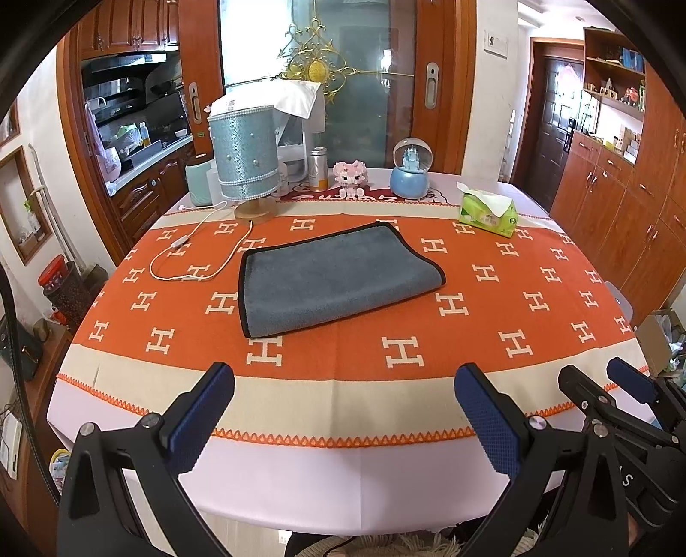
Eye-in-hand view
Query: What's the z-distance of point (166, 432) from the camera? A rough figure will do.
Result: 6 centimetres
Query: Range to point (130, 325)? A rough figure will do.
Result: 34 centimetres
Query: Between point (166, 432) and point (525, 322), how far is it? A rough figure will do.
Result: 44 centimetres
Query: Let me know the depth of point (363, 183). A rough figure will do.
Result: 64 centimetres
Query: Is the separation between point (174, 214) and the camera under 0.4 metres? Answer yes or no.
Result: no
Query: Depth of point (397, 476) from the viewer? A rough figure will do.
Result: 21 centimetres
